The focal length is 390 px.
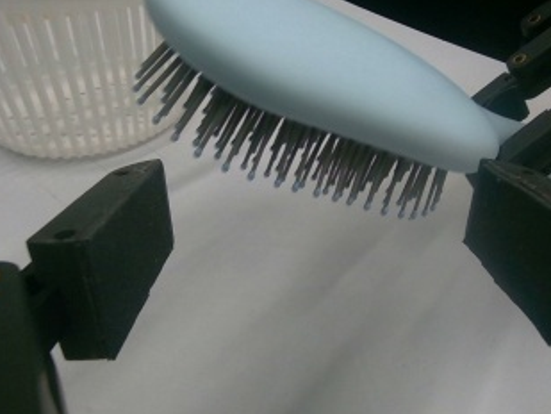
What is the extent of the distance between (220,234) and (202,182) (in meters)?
0.042

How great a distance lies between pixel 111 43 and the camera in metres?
0.192

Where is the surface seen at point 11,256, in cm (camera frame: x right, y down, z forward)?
(-11.6, 2.2, 17.9)

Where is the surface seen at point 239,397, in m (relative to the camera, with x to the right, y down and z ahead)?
(-0.013, 0.071, 0.146)

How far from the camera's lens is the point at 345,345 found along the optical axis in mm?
166

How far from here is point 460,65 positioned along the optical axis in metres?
0.411

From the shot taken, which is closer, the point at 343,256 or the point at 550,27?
the point at 550,27

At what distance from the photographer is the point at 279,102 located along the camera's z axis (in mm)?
91

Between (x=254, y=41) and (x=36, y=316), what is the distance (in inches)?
2.67

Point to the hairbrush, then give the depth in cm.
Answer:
(316, 74), 9.0 cm

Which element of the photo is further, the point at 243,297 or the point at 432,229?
the point at 432,229

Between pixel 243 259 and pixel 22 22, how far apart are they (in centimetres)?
13.9

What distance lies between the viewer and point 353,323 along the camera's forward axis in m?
0.174

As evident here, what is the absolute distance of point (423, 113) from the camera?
10.2 centimetres

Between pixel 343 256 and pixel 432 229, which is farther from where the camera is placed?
pixel 432 229

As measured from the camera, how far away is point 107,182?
0.300ft

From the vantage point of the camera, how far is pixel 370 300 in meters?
0.184

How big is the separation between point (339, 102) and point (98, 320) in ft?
0.227
